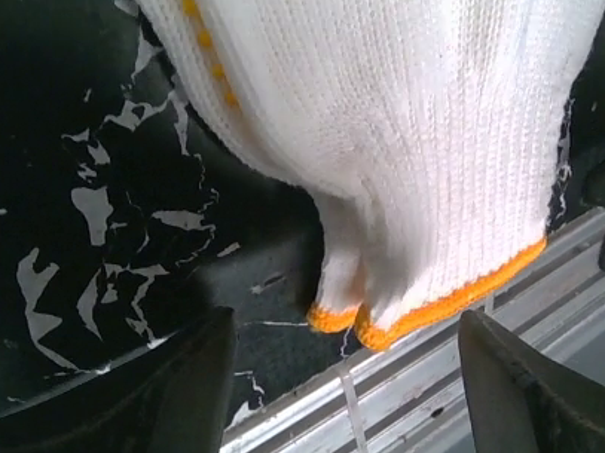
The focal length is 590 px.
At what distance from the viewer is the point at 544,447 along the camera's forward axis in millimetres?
80

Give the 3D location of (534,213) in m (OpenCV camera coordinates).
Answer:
(0.070, -0.004, 0.171)

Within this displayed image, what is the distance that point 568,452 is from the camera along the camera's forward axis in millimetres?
71

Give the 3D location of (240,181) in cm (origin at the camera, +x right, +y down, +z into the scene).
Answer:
(-1.5, -1.1, 14.4)

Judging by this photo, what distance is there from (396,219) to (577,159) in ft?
0.387

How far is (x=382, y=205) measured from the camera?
0.143 meters

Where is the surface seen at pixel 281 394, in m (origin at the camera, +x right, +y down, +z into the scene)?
(-0.007, 0.055, 0.189)

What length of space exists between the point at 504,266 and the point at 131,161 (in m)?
0.111

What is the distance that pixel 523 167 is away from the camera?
160 mm

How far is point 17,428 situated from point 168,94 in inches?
2.91

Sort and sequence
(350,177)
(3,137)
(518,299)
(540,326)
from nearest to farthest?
(3,137)
(350,177)
(518,299)
(540,326)

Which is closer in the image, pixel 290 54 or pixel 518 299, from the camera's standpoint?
pixel 290 54

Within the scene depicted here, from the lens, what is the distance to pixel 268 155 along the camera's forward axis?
0.438 feet

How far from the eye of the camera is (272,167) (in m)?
0.138

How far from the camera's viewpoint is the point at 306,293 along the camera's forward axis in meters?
0.174

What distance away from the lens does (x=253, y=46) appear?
0.377ft

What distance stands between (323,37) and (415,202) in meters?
0.048

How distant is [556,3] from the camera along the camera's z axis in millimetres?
146

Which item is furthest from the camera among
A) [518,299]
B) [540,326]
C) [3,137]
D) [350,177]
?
[540,326]

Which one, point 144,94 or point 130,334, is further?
point 130,334

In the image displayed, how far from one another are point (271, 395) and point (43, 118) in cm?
11.1

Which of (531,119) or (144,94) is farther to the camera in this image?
(531,119)

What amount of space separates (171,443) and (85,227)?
0.053 meters
